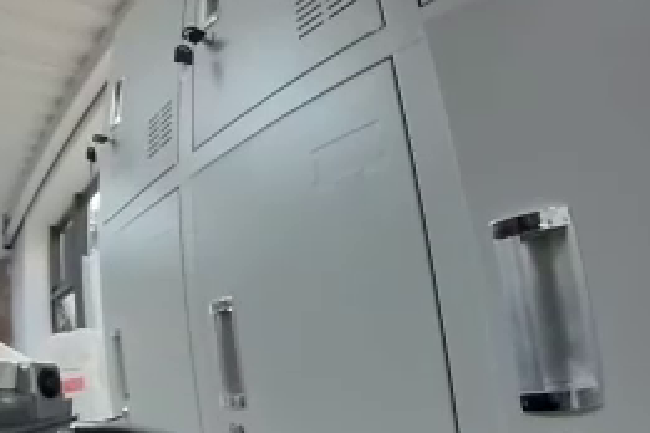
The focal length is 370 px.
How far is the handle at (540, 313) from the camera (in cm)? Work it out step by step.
Physical size ≈ 4.3 cm
Edge pixels: (508, 319), (589, 305)
Apparent size = sqrt((589 - 508)^2 + (319 - 305)^2) = 82 px
Depth = focal length * physical size / apparent size = 370 * 4.3 / 82 = 19.4 cm
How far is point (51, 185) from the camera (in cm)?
212.7
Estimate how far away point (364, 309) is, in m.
0.265
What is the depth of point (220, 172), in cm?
36.0
